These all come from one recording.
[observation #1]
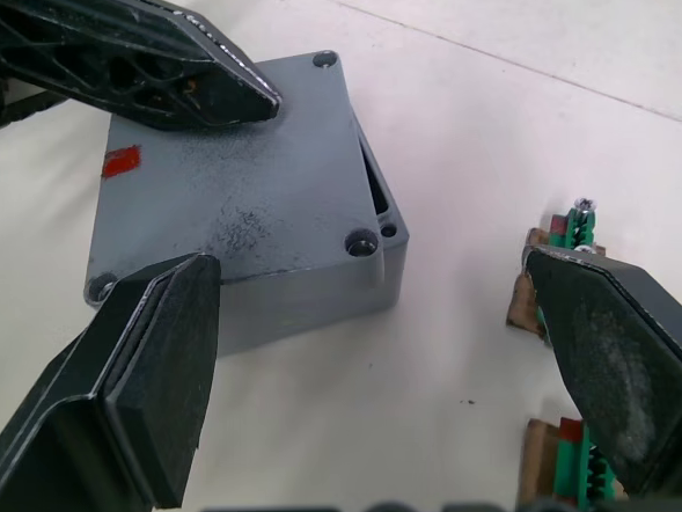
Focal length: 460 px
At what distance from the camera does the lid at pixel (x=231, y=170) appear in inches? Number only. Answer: 4.6
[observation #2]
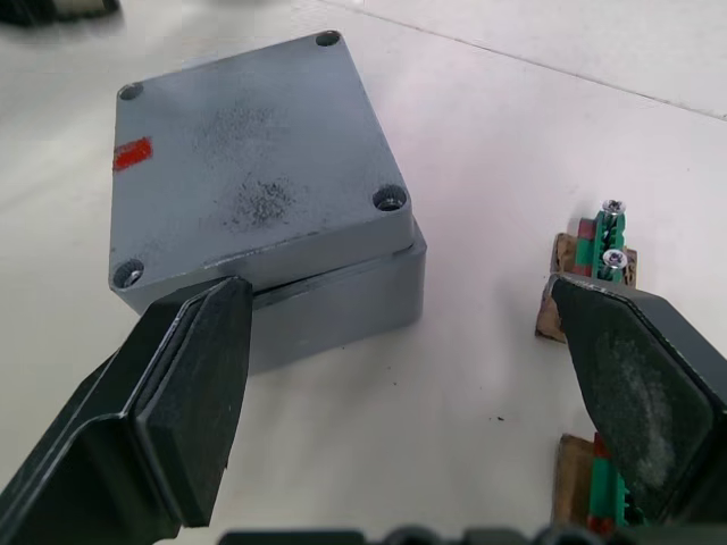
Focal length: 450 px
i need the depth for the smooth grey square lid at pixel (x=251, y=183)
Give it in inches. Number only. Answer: 4.2
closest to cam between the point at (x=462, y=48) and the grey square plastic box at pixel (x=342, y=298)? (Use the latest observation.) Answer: grey square plastic box at pixel (x=342, y=298)
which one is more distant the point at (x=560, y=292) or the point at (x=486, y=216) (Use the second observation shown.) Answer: point at (x=486, y=216)
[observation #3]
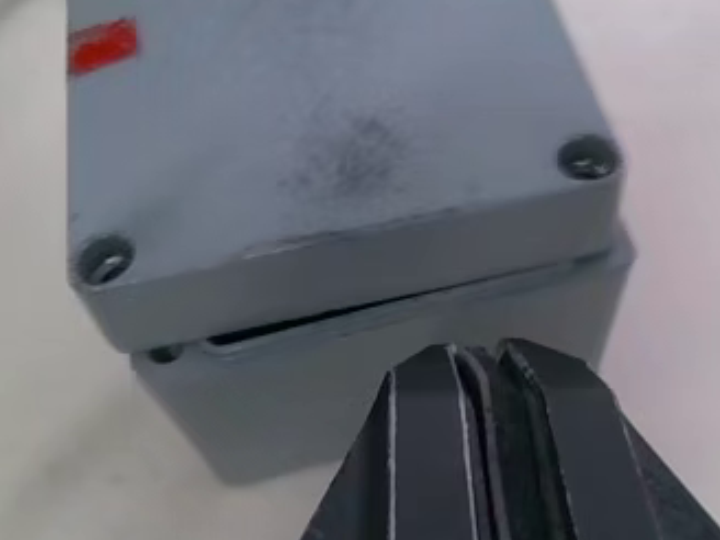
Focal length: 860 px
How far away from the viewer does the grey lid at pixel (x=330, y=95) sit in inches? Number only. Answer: 4.5
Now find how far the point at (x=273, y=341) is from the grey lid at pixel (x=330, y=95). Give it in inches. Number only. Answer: 1.3
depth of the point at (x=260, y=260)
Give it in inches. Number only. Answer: 4.0
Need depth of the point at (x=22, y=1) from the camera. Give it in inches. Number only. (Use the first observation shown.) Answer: 3.7
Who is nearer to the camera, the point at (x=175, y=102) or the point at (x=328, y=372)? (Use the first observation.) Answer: point at (x=175, y=102)
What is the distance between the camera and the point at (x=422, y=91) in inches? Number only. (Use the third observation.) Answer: 4.5
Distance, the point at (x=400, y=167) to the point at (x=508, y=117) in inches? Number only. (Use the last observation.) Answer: 0.6
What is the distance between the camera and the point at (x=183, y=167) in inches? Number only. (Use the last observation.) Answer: 4.4
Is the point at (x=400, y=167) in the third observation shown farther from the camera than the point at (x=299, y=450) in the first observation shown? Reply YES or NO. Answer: NO
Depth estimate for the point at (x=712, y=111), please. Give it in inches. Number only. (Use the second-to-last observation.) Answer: 7.2
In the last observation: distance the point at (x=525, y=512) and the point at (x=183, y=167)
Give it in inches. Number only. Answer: 2.6
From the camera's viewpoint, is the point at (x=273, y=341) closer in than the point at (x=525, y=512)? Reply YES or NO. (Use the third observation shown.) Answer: NO
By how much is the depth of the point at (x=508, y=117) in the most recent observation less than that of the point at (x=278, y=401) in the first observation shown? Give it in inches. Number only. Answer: 1.3
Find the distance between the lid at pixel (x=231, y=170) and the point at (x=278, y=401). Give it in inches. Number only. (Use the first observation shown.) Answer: 2.9
